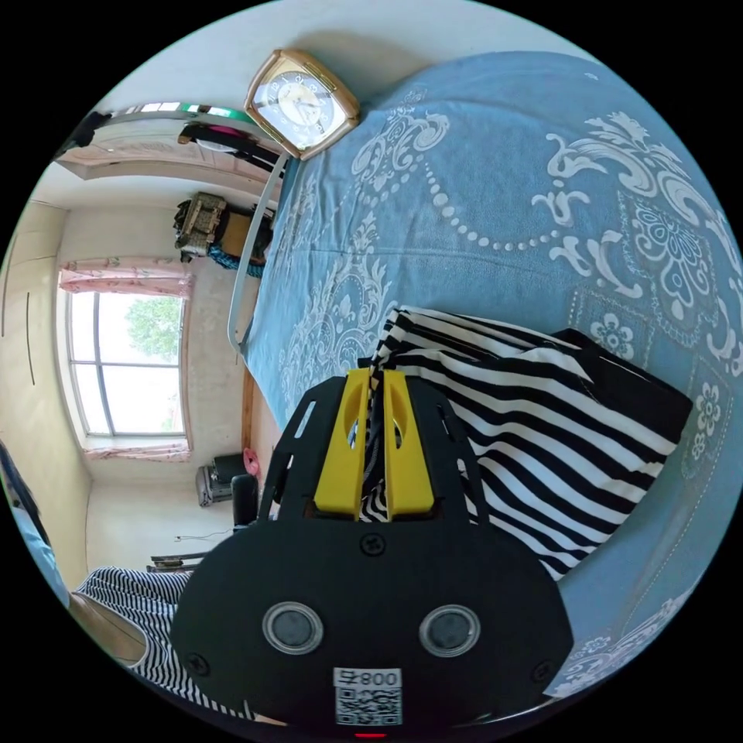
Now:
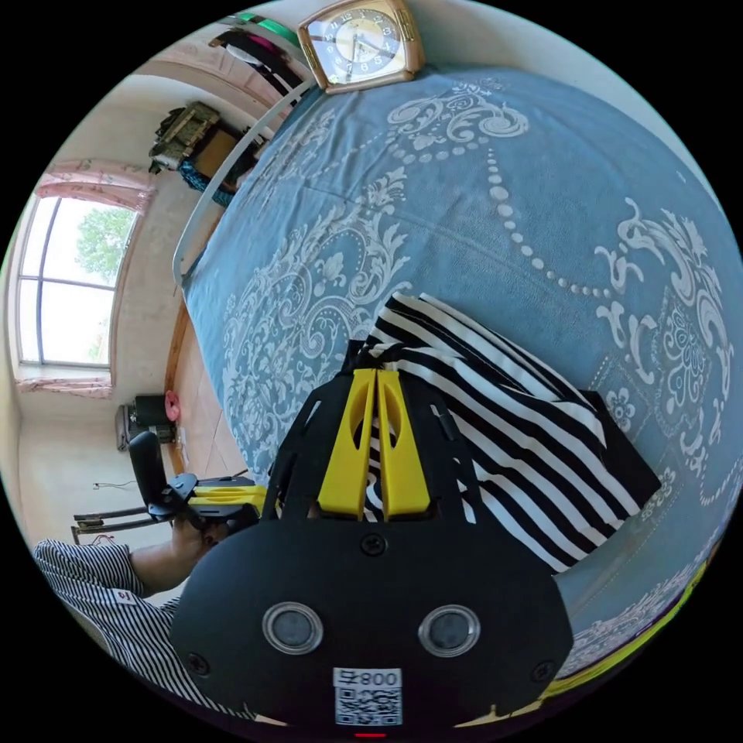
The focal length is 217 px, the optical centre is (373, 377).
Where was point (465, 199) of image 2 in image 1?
[418, 217]
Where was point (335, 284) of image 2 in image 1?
[349, 320]
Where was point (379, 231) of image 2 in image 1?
[368, 269]
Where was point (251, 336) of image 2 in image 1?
[301, 377]
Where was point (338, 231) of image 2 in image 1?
[342, 279]
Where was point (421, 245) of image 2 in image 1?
[396, 269]
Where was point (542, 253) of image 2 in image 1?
[485, 231]
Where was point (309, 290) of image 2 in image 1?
[333, 330]
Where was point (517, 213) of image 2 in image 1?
[457, 208]
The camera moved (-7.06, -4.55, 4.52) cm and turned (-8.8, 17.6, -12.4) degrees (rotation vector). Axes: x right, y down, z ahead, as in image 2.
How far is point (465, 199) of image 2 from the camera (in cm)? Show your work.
Same point in image 1: (418, 217)
Lens distortion: too large to triangulate
Depth by eye ~ 19.8 cm
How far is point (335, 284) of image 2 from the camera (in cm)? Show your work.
Same point in image 1: (349, 320)
Lens distortion: small
Corrected for the turn = (349, 320) rotated by (8.8, -17.6, 12.4) degrees = (293, 264)
Shift in x = 293 - 335 = -42 px
Pixels from centre = 293 - 373 = -80 px
Depth = (focal length * move right - pixels from centre * move ahead) / shift = (217 * (-7.06) - (-80) * 4.52) / (-42) = (-1532.02 - (-361.6)) / (-42) = -1170.42 / (-42) = 27.9 cm
